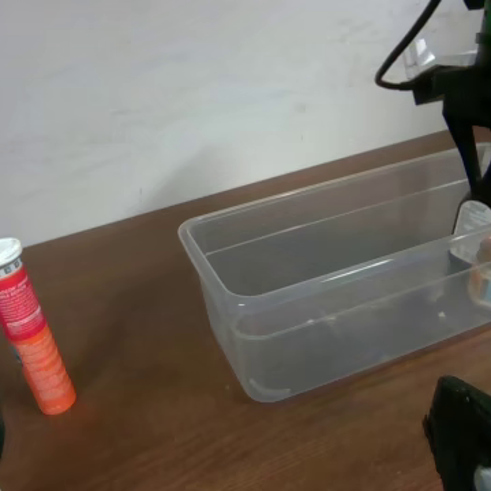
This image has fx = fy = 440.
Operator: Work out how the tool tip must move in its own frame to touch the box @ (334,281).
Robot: right by 7.1 centimetres, down by 6.7 centimetres, forward by 16.5 centimetres
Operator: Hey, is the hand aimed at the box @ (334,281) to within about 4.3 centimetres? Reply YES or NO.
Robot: NO
